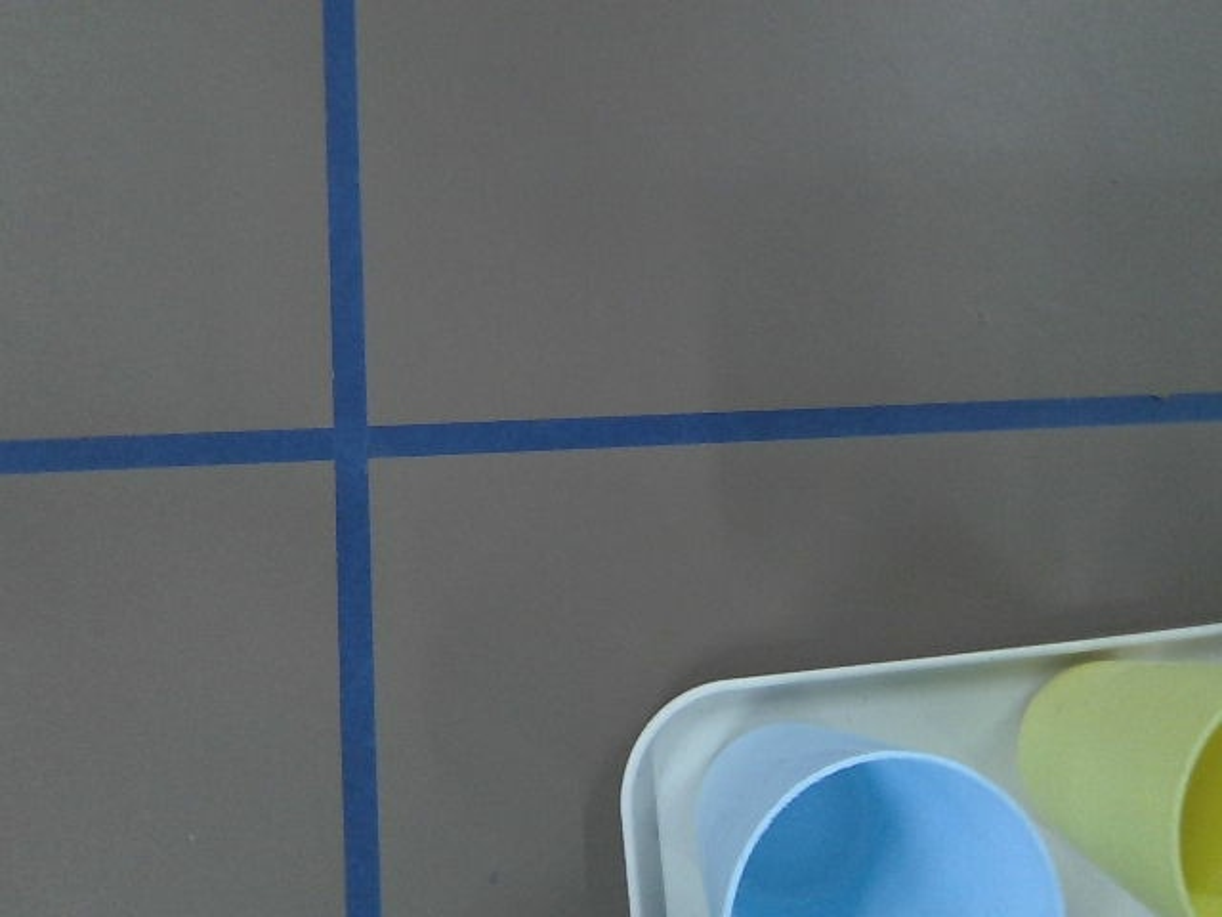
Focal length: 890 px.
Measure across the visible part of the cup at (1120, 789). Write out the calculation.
True size ≈ 6.2 cm
Edges: (1120, 661), (1120, 881)
Size in pixels = 881 - 661 = 220 px
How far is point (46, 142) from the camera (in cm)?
26.7
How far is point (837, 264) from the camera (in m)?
0.290
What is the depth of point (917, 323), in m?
0.291
